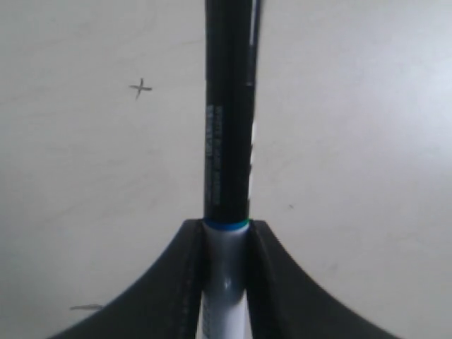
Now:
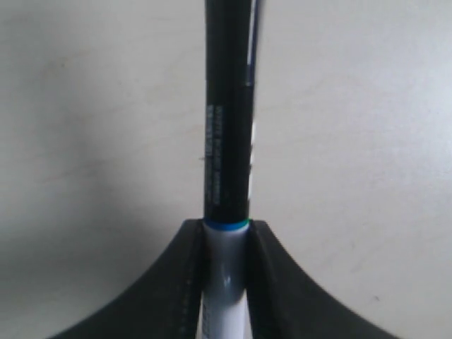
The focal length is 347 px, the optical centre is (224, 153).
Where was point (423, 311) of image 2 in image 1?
[329, 219]
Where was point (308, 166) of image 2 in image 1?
hidden
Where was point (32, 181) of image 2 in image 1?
out of view
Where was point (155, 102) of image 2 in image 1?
[83, 42]
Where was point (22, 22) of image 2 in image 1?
out of view
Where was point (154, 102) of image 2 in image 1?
[82, 42]
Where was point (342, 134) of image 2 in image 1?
hidden
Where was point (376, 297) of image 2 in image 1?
[288, 207]
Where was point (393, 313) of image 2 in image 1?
[303, 221]
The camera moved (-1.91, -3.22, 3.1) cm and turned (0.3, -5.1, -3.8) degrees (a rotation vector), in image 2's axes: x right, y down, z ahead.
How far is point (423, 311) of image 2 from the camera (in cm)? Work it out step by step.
Same point in image 1: (329, 219)
Lens distortion: small
Without the rotation = (329, 219) rotated by (-0.3, 5.1, 3.8) degrees = (359, 231)
Parallax in y = 231 - 311 = -80 px
Pixels from centre = 231 - 153 = 78 px
Depth = (focal length × move down - pixels from centre × move ahead) / parallax = (347 × (-3.22) - 78 × 3.1) / (-80) = (-1117.34 - 241.8) / (-80) = -1359.14 / (-80) = 17.0 cm
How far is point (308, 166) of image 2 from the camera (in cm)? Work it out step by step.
Same point in image 1: hidden, so can't triangulate
Estimated depth ≈ 14.4 cm
